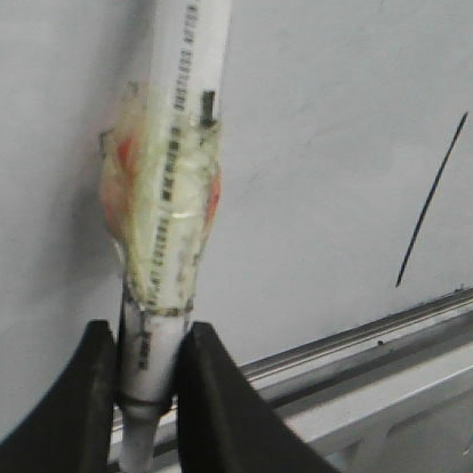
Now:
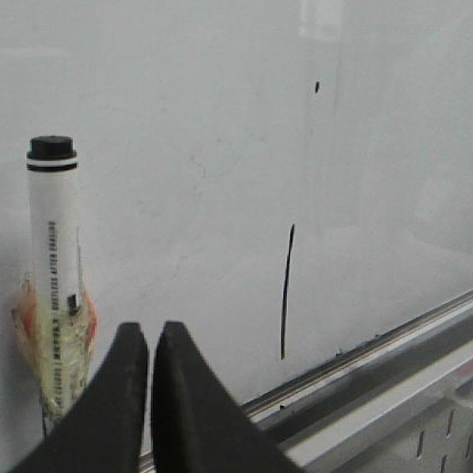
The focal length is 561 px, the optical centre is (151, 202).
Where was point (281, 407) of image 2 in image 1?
[379, 342]
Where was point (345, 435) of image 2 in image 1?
[434, 381]
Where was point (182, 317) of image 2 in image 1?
[295, 215]
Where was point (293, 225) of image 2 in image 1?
[465, 113]
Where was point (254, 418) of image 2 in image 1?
[346, 351]
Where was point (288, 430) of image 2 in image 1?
[375, 367]
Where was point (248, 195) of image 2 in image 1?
[426, 56]
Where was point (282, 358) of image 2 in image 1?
[397, 285]
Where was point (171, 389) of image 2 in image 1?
on the gripper
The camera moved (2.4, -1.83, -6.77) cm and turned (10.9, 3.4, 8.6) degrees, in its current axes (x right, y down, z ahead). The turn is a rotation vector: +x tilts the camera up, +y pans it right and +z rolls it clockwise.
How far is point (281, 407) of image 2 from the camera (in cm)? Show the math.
Same point in image 1: (379, 342)
Lens distortion: small
Without the rotation = (379, 342) rotated by (-10.9, -3.4, -8.6) degrees = (381, 421)
Parallax in x = 381 - 281 = 100 px
Pixels from centre = 381 - 151 = 230 px
Depth = (focal length * move right - pixels from centre * move ahead) / parallax = (561 * 2.4 - 230 * (-6.77)) / 100 = (1346.4 - (-1557.1)) / 100 = 2903.5 / 100 = 29.0 cm
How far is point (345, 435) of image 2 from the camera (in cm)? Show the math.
Same point in image 1: (434, 381)
Lens distortion: small
Without the rotation = (434, 381) rotated by (-10.9, -3.4, -8.6) degrees = (445, 454)
Parallax in x = 445 - 345 = 100 px
Pixels from centre = 445 - 151 = 294 px
Depth = (focal length * move right - pixels from centre * move ahead) / parallax = (561 * 2.4 - 294 * (-6.77)) / 100 = (1346.4 - (-1990.38)) / 100 = 3336.78 / 100 = 33.4 cm
